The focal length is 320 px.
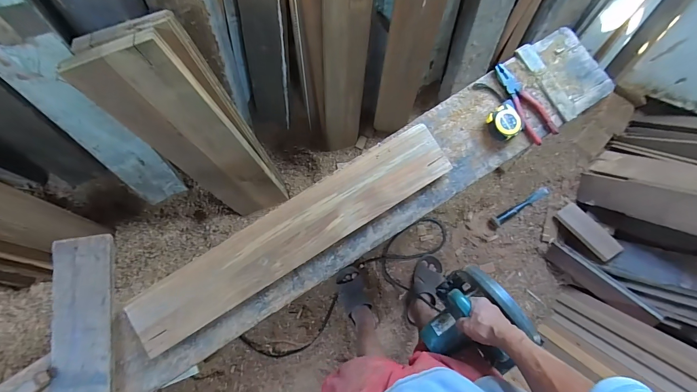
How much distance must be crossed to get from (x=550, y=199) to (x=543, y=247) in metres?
0.185

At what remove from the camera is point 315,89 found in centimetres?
93.9

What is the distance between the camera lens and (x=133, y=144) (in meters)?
0.792

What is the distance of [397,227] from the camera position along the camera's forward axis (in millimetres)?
660

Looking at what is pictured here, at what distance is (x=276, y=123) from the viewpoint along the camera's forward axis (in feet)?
3.407

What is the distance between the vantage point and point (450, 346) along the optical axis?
2.312ft

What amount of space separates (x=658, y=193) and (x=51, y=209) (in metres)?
1.794

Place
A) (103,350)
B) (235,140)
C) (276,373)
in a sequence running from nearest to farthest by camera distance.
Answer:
1. (103,350)
2. (235,140)
3. (276,373)

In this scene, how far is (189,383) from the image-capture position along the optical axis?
3.832 feet

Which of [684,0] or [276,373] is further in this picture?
[276,373]

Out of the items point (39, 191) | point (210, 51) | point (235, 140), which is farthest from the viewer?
point (39, 191)

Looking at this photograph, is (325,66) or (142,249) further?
(142,249)

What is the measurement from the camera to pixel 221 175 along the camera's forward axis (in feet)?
3.009

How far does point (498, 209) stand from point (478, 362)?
72.5 centimetres

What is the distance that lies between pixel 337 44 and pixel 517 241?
0.984 m

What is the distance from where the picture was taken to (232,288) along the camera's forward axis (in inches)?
23.56

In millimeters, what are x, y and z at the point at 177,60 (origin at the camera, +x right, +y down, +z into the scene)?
(-323, -256, 598)

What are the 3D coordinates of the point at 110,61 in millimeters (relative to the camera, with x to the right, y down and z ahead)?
(-414, -235, 553)

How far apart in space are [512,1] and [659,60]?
0.617 m

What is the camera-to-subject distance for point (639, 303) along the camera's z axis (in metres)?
1.037

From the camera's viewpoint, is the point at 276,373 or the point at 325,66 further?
the point at 276,373

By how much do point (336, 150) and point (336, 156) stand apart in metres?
0.028

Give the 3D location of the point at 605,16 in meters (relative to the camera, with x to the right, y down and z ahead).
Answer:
(0.720, -0.503, 0.888)
